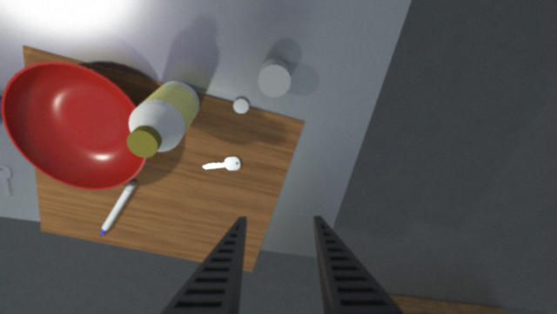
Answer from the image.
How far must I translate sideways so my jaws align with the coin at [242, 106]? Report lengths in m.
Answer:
For the coin at [242, 106]: 0.050 meters left.
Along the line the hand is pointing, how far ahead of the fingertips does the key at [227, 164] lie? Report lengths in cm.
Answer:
28.8 centimeters forward.
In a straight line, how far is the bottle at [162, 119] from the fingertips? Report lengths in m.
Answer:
I'd put it at 0.227 meters.
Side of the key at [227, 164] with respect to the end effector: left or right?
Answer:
The key at [227, 164]? left.
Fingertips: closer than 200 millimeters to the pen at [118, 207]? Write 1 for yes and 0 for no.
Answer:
0
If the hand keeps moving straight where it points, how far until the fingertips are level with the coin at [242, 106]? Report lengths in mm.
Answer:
That'd be 289 millimeters.
